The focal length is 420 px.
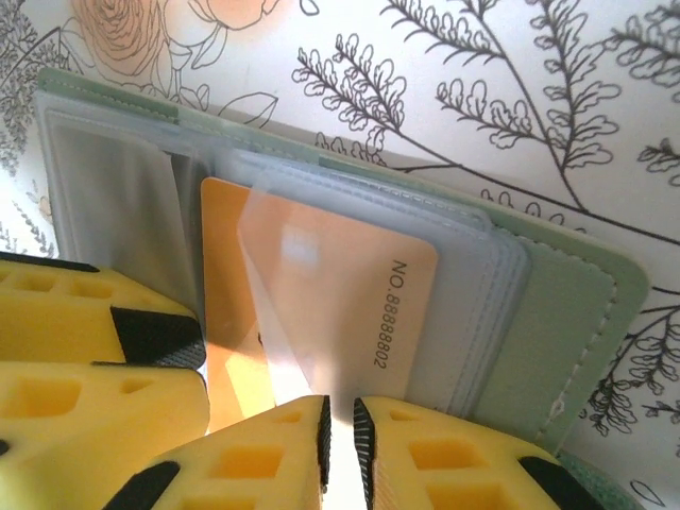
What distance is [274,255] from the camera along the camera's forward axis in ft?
0.292

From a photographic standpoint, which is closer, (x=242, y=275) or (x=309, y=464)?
(x=309, y=464)

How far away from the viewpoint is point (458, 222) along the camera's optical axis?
6.9 centimetres

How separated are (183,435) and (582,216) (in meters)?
0.084

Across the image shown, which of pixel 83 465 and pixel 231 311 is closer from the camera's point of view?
pixel 83 465

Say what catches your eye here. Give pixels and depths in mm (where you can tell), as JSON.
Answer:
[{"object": "open card holder", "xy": [553, 319], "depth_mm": 67}, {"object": "orange card", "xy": [228, 239], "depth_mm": 94}, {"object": "clear sleeve", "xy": [287, 329]}]

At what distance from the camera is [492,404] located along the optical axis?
0.076m

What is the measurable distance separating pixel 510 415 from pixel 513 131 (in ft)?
0.163

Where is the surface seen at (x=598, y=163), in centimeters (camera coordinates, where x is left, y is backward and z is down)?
(-3.7, -6.0, -1.3)

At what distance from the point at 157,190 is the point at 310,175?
45 millimetres

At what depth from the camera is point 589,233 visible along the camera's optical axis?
0.064 metres

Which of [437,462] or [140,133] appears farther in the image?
[140,133]

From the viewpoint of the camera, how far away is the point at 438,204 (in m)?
0.071

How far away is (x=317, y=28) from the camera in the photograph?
3.01 inches

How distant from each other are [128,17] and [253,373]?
9.4cm

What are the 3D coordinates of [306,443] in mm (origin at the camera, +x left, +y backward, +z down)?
(6, -68, 31)

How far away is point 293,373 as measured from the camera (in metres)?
0.098

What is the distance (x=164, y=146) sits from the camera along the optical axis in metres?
0.097
